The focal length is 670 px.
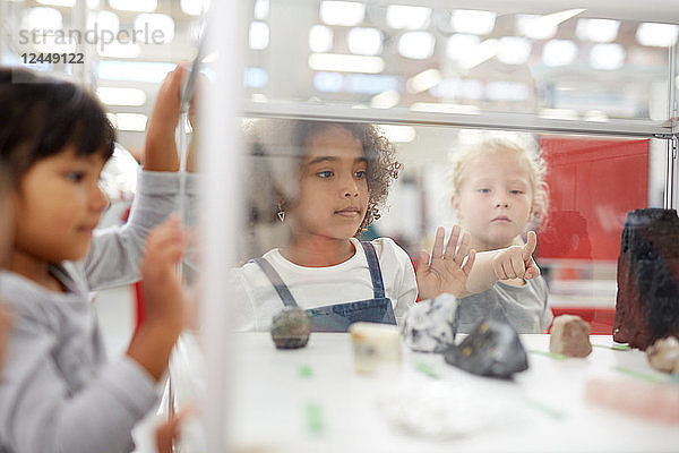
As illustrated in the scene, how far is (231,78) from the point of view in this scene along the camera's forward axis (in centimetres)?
50

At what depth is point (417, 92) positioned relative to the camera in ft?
3.68

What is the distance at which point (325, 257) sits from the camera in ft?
3.74

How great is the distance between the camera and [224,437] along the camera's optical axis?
0.52 m

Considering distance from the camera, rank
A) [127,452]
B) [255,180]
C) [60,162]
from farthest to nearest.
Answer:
[255,180] → [127,452] → [60,162]

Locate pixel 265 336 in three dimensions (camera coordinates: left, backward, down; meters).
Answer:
(0.10, -0.90, 0.15)

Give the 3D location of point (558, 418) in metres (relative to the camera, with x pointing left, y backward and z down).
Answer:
(-0.21, -0.64, 0.18)

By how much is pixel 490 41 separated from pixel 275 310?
556mm

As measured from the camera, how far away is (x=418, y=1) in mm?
947

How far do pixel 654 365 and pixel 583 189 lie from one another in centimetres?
45

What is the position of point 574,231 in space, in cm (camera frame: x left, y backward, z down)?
(-43, -122, 1)

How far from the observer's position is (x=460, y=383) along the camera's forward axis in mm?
728

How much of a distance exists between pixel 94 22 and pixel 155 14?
0.22 ft

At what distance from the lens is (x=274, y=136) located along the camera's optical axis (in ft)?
3.60

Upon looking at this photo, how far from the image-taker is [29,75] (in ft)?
2.21

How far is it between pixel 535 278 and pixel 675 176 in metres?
0.30

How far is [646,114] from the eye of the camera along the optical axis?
3.86ft

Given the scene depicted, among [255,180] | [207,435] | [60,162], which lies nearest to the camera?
[207,435]

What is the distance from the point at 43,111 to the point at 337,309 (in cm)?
58

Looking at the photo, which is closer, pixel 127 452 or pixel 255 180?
pixel 127 452

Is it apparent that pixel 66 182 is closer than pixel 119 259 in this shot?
Yes

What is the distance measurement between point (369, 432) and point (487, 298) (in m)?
0.63

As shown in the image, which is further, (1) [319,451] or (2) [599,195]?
(2) [599,195]
